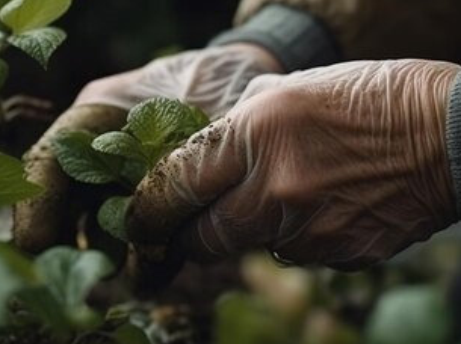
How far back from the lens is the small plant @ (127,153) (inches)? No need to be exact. 36
